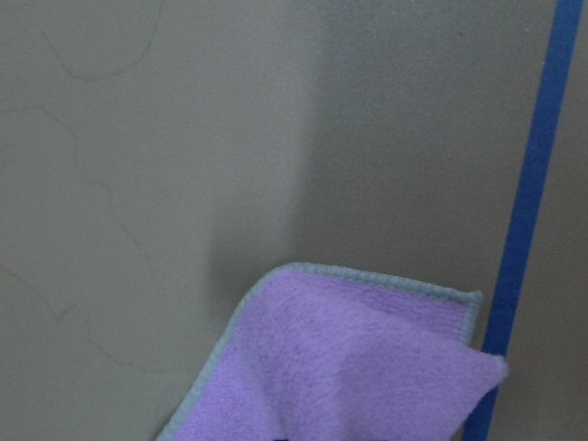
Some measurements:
Quick one: depth of point (207, 395)? Round it. Spell it out.
Answer: twenty centimetres
Quick one: depth of point (270, 363)? Round it. Spell it out.
Answer: seventeen centimetres
Quick one: depth of point (390, 287)? Round it. Spell it out.
Answer: nineteen centimetres
Quick one: depth of point (419, 129)? Round it. Spell it out.
Answer: nineteen centimetres
Quick one: depth of point (377, 87)? Round it. Spell it out.
Answer: nineteen centimetres
Quick one: depth of point (195, 149)? Round it. Spell it out.
Answer: twenty centimetres
Point (423, 399) — depth? Round it. Spell it out.
Answer: sixteen centimetres
